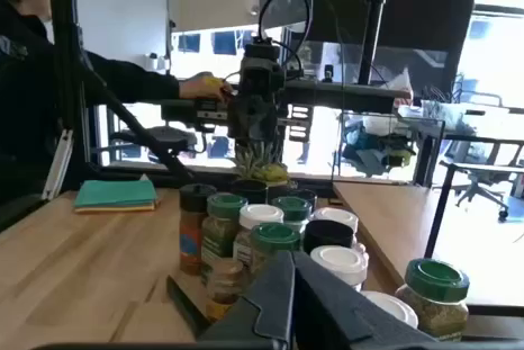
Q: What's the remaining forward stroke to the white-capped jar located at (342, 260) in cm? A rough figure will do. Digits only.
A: 15
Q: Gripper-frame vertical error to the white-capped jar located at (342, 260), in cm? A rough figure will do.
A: 8 down
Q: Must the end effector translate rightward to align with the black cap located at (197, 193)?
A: no
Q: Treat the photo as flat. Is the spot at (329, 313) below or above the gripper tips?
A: below
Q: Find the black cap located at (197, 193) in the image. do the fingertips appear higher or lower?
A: lower
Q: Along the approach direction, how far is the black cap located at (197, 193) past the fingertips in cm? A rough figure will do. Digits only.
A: 30
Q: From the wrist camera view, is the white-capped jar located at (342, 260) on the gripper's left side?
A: no
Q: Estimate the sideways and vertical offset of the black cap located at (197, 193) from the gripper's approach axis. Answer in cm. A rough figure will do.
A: 8 left, 8 down
